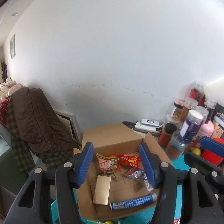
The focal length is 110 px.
In this picture, how far from the camera is the red snack packet near [129, 160], in mm?
331 mm
Which of these two is further from the camera: the gold flat box near [102, 189], the purple-silver wrapper near [138, 174]?
the purple-silver wrapper
how far away is the spot at pixel [81, 45] from the camera in this shot
(in mm)
515 mm
